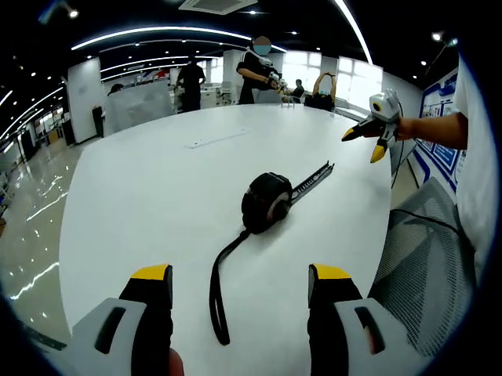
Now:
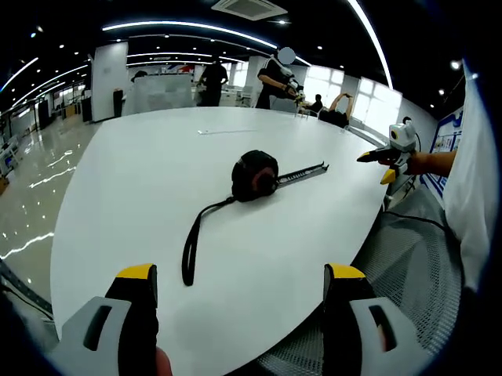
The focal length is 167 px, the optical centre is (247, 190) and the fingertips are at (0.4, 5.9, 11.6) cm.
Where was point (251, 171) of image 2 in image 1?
[264, 201]
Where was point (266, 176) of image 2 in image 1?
[281, 202]
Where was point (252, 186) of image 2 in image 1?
[268, 217]
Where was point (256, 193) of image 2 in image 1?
[272, 222]
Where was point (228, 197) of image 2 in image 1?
[241, 232]
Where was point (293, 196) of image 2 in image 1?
[307, 211]
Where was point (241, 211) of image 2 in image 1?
[258, 245]
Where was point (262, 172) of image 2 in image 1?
[277, 200]
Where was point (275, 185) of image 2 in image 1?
[289, 206]
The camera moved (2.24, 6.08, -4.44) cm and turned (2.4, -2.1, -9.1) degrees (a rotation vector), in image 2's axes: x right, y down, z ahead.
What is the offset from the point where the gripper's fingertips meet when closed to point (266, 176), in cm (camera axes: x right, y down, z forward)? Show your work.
Match in image 1: (281, 202)
Lens distortion: small
With the camera's turn undone = (281, 202) rotated by (-2.4, 2.1, 9.1) degrees = (285, 215)
Disparity in y = 215 - 176 = 39 px
Pixels from centre = 215 - 190 = 25 px
Depth = (focal length · move down - pixels from centre · move ahead) / disparity = (167 · 6.08 - 25 · (-4.44)) / 39 = (1015.36 - (-111)) / 39 = 1126.36 / 39 = 28.9 cm
Right of the camera ≈ 3.4 cm
Down from the camera ≈ -2.6 cm
Offset = (right, down, depth) - fingertips = (3.4, -2.6, 28.9) - (0.4, 5.9, 11.6) = (3.0, -8.5, 17.3) cm
Between the fingers? no
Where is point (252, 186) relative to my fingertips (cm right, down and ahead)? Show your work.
Match in image 1: (268, 217)
Lens distortion: small
With the camera's turn undone = (268, 217) rotated by (-2.4, 2.1, 9.1) degrees = (269, 228)
Disparity in y = 228 - 186 = 42 px
Pixels from centre = 228 - 190 = 38 px
Depth = (focal length · move down - pixels from centre · move ahead) / disparity = (167 · 6.08 - 38 · (-4.44)) / 42 = (1015.36 - (-168.72)) / 42 = 1184.08 / 42 = 28.2 cm
Right of the camera = (x - centre x) · depth / focal length = (252 - 247) · 28.2 / 167 = 0.8 cm
Down from the camera = (y - centre y) · depth / focal length = (186 - 190) · 28.2 / 167 = -0.7 cm
Offset = (right, down, depth) - fingertips = (0.8, -0.7, 28.2) - (0.4, 5.9, 11.6) = (0.4, -6.6, 16.6) cm
Between the fingers? no
